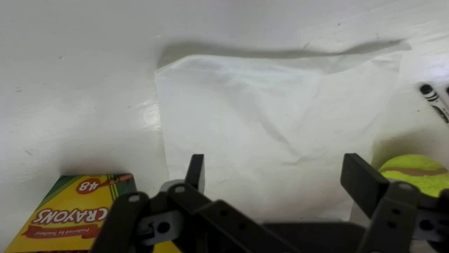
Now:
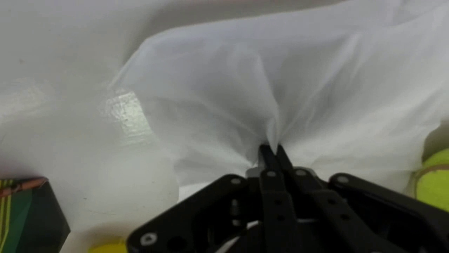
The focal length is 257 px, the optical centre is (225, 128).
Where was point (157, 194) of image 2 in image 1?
hidden
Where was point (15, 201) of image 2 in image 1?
[116, 185]
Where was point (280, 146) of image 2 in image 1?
moved
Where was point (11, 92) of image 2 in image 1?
[120, 121]
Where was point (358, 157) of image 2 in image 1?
[335, 160]
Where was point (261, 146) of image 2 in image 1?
moved
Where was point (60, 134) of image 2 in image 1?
[143, 144]
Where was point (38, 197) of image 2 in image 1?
[128, 183]
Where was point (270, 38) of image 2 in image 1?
[272, 87]
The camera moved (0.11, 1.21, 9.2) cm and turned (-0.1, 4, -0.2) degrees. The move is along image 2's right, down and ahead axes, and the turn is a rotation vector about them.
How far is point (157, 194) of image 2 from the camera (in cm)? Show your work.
In image 1: hidden, so can't triangulate
Estimated depth ≈ 18.9 cm
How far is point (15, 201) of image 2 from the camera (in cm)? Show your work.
In image 1: (116, 185)
Lens distortion: small
Corrected for the turn = (116, 185) rotated by (0.1, -4, 0.2) degrees = (94, 186)
Parallax in x = 94 − 15 = 79 px
Pixels from centre = 94 − 225 = -131 px
Depth = (focal length × move right − pixels from centre × move ahead) ÷ parallax = (257 × 0.11 − (-131) × 9.2) ÷ 79 = (28.27 − (-1205.2)) ÷ 79 = 1233.47 ÷ 79 = 15.6 cm
